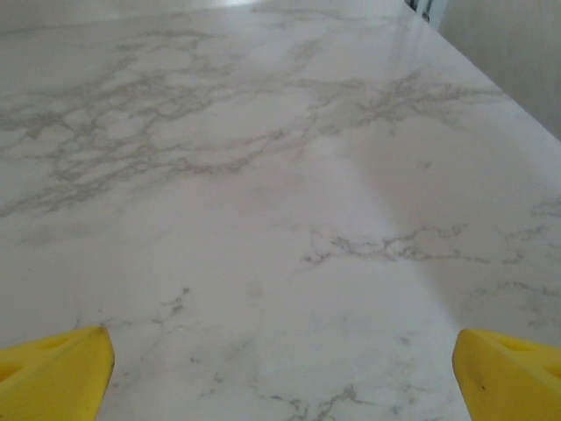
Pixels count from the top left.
what is distance of point (x=460, y=238) to the camera
Don't use digits. Eight inches
what is distance of point (x=336, y=260) to the camera
Don't use digits. Seven inches
what is distance of point (x=300, y=275) to the camera
Don't use digits. Seven inches
what is distance of point (x=295, y=135) to the camera
Don't use digits. Ten inches
what is distance of point (x=266, y=33) to the camera
Don't use digits. Fourteen inches
what is distance of point (x=478, y=269) to the camera
Don't use digits. Seven inches
depth of point (x=17, y=340)
Don't use digits. Six inches
how far point (x=17, y=340) from point (x=266, y=33)
Don't use digits. Thirteen inches
